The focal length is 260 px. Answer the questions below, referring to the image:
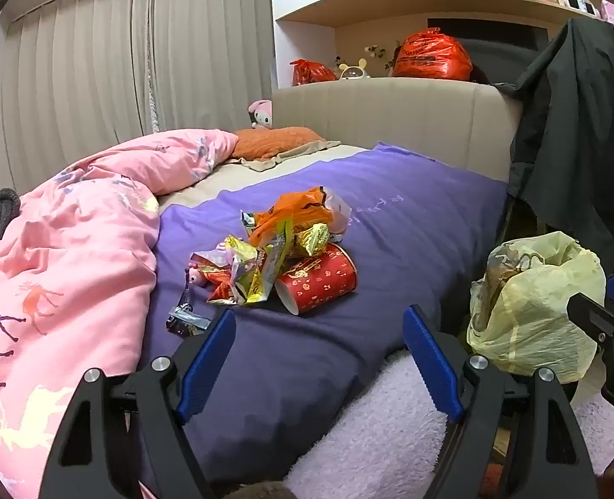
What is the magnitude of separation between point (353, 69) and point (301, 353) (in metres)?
1.69

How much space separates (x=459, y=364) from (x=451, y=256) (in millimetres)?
366

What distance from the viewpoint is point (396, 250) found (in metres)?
0.41

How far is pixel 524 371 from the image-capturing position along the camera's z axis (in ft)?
0.70

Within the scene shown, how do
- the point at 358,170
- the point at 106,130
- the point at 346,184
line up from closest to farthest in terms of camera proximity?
the point at 346,184
the point at 358,170
the point at 106,130

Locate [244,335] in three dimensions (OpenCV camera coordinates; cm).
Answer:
(-7.4, 10.1, 29.0)

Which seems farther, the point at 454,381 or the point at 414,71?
the point at 414,71

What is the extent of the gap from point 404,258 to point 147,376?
377 millimetres

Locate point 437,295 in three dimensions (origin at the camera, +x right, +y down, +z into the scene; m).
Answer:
(0.180, 0.065, 0.325)

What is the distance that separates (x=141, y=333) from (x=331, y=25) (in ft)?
7.29

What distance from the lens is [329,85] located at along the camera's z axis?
1145 millimetres

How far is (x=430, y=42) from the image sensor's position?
2.460 ft

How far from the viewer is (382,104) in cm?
96.4

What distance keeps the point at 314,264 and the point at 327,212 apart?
0.208ft

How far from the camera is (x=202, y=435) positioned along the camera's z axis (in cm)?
18.5

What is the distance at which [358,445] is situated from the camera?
208 millimetres

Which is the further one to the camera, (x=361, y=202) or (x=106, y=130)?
(x=106, y=130)

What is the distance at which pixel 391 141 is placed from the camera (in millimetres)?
1005

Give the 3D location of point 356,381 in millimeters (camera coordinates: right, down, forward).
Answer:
(49, 134, 237)

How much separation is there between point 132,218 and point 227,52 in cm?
219.4

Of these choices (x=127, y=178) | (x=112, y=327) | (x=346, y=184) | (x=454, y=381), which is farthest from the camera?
(x=346, y=184)

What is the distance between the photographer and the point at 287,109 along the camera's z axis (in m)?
1.45

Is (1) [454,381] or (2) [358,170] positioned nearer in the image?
(1) [454,381]
